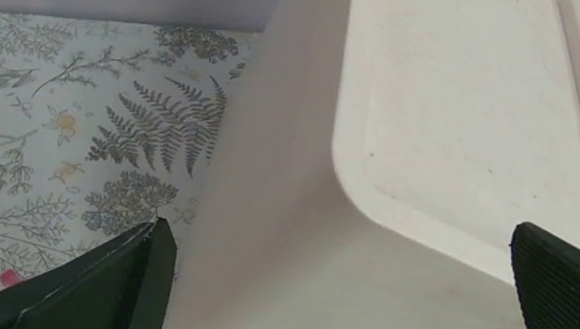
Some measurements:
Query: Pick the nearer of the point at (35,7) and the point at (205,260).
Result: The point at (205,260)
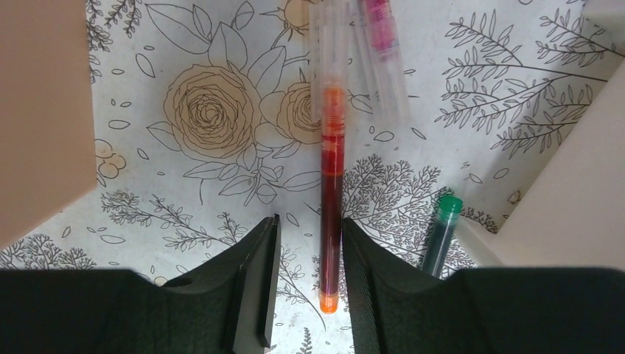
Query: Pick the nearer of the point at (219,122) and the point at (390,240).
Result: The point at (219,122)
